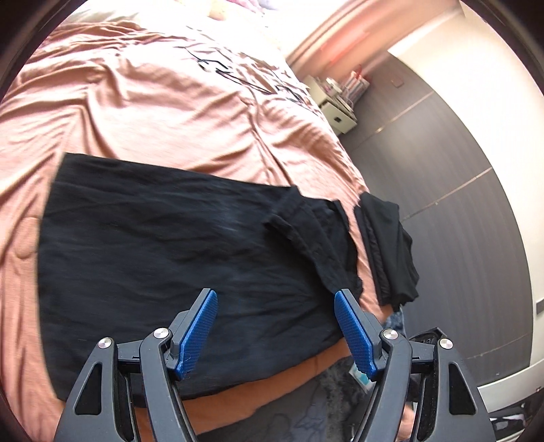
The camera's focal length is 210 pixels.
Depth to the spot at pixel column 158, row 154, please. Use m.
About 0.264 m
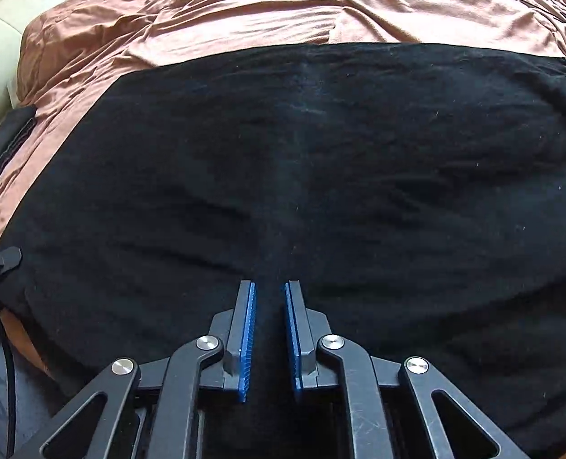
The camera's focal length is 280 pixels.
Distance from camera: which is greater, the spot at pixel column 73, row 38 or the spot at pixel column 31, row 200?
The spot at pixel column 73, row 38
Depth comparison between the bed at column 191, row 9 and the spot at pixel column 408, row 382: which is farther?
The bed at column 191, row 9
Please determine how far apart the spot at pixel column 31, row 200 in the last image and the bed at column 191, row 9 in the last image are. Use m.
About 0.472 m
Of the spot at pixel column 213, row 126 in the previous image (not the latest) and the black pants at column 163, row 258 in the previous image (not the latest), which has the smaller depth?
The black pants at column 163, row 258 in the previous image (not the latest)
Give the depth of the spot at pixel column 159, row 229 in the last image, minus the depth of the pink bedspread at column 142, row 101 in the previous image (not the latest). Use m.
-0.124 m
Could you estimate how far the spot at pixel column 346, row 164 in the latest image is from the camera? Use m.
About 0.138 m
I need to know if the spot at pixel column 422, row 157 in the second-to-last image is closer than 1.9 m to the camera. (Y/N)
Y
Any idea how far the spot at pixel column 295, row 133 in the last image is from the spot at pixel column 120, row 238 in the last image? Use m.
About 0.123 m
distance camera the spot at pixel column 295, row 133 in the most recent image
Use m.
About 0.154 m
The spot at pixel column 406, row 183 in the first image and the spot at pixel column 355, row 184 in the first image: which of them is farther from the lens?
The spot at pixel column 406, row 183 in the first image
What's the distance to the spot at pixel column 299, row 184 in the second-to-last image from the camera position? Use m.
About 0.447 m
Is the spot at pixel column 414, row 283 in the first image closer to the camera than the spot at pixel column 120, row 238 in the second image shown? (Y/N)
N
